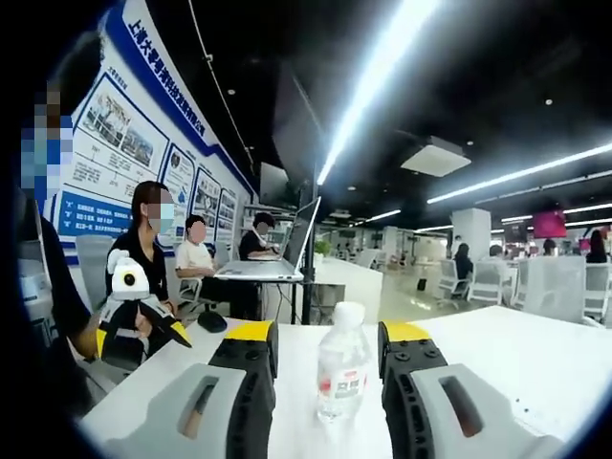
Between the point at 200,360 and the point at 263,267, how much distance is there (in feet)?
1.417

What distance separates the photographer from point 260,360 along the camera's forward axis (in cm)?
6.5

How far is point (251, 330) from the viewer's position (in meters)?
0.088

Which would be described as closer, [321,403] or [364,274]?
[321,403]

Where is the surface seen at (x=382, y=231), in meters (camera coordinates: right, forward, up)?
(1.441, 5.159, 0.016)

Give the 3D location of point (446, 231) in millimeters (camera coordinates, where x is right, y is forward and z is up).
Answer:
(3103, 4638, 16)

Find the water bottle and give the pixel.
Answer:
(341,373)

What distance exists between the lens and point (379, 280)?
192.5cm

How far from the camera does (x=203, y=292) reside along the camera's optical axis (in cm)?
156.9

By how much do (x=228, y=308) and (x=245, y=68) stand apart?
2463mm

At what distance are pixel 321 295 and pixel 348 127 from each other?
2078 mm

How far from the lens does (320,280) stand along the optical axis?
6.603ft

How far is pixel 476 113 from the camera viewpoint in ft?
5.622

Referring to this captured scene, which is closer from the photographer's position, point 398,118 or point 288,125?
point 288,125

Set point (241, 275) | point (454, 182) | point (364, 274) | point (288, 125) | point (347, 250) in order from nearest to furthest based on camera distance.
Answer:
point (241, 275) < point (288, 125) < point (364, 274) < point (454, 182) < point (347, 250)

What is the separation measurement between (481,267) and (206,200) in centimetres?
396.8

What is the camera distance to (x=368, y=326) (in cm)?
56.5

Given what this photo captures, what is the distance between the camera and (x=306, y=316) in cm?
73.0
